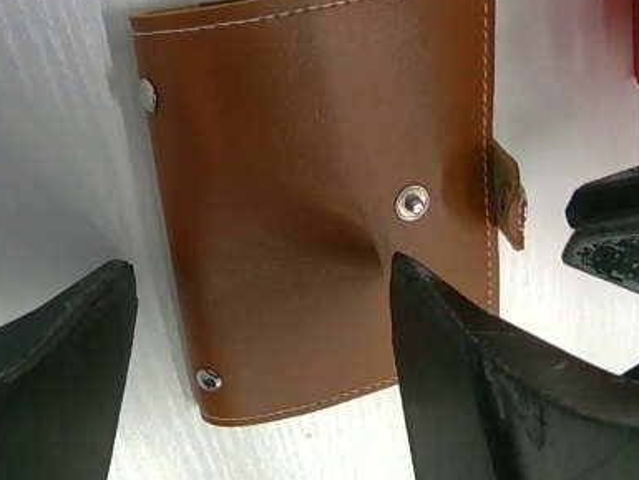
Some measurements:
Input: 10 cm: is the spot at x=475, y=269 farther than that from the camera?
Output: yes
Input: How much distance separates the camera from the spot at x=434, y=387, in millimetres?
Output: 112 mm
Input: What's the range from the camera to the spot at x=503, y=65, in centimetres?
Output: 18.4 cm
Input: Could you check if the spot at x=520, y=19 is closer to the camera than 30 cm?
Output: yes
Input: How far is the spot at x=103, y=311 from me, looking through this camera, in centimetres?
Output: 11.8 cm
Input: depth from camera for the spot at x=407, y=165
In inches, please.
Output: 5.9 in
